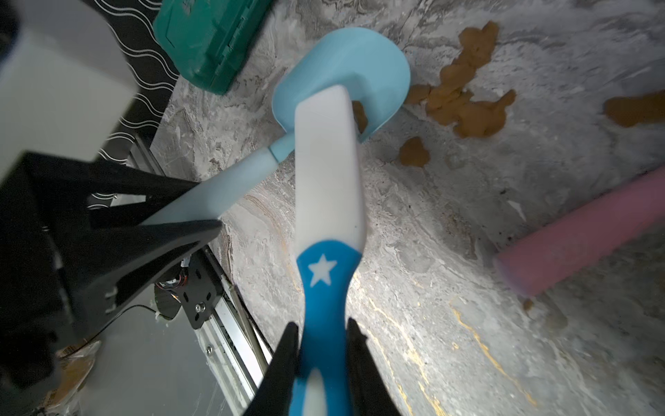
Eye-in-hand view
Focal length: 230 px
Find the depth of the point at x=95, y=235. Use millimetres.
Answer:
Depth: 95 mm.
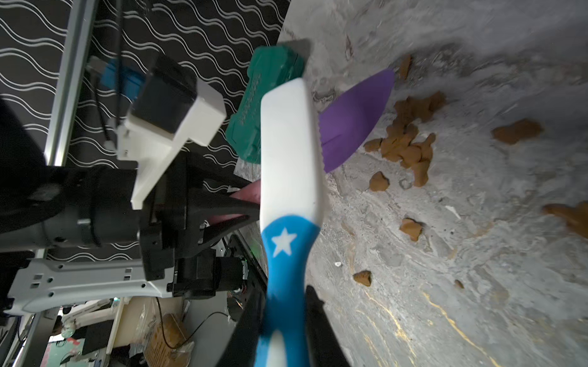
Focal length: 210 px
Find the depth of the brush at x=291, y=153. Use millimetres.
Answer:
Depth: 111 mm.
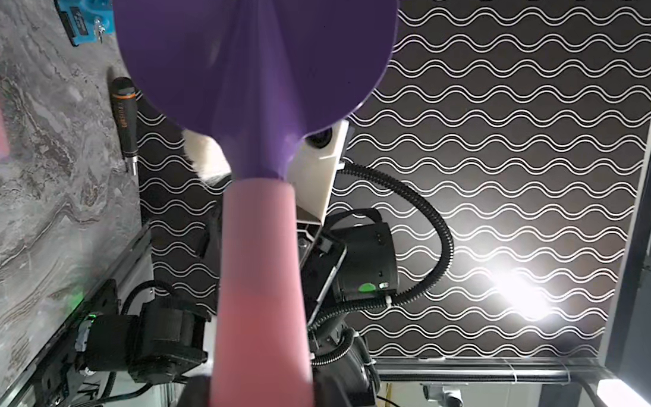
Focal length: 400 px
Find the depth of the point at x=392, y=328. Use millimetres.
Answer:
Depth: 869 mm.
